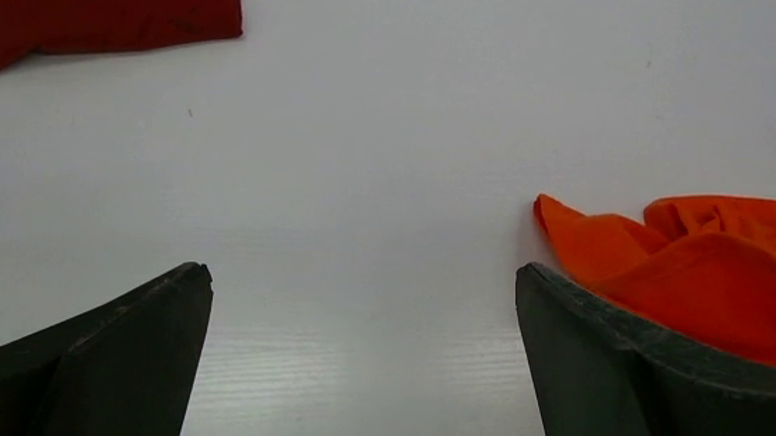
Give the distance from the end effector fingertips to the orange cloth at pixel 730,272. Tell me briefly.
298mm.
